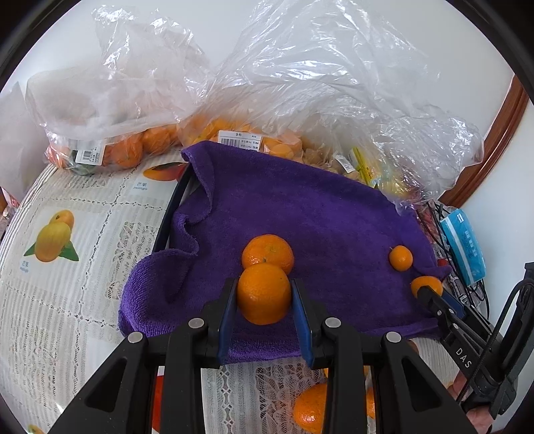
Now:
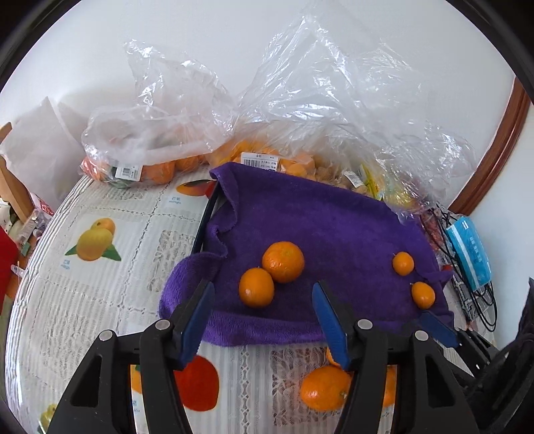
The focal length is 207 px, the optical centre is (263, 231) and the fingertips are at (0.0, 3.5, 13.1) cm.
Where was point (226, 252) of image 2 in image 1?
[197, 248]
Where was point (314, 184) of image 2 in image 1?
[302, 167]
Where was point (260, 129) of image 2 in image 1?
[241, 101]
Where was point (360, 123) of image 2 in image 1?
[370, 86]
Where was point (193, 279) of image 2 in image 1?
[155, 283]
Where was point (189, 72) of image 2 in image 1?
[159, 33]
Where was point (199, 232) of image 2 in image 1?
[163, 223]
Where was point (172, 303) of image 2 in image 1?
[131, 316]
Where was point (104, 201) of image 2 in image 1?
[66, 190]
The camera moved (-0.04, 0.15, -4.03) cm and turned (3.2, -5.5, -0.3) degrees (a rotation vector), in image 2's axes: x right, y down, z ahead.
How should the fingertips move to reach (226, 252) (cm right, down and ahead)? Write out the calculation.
Same point in image 1: (197, 248)
Lens distortion: small
Corrected for the turn = (197, 248) rotated by (-3.2, 5.5, 0.3) degrees = (218, 259)
Shift in x = 218 - 226 = -8 px, too small to triangulate
Depth: about 19.6 cm
Right of the camera = (x - centre x) * depth / focal length = (226 - 263) * 19.6 / 207 = -3.5 cm
Down from the camera = (y - centre y) * depth / focal length = (252 - 231) * 19.6 / 207 = 2.0 cm
Offset = (right, down, depth) - fingertips = (-3.5, 2.0, 19.6) - (0.0, 3.5, 13.1) = (-3.5, -1.5, 6.5) cm
Would closing now pinch that exact spot? no
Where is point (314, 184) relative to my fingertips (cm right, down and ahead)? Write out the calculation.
Same point in image 1: (302, 167)
Lens distortion: small
Corrected for the turn = (302, 167) rotated by (-3.2, 5.5, 0.3) degrees = (323, 178)
Shift in x = 323 - 314 = 9 px, too small to triangulate
Depth: about 28.6 cm
Right of the camera: about 7.3 cm
Down from the camera: about -6.8 cm
Offset = (right, down, depth) - fingertips = (7.3, -6.8, 28.6) - (0.0, 3.5, 13.1) = (7.3, -10.3, 15.5) cm
Would closing now pinch that exact spot? no
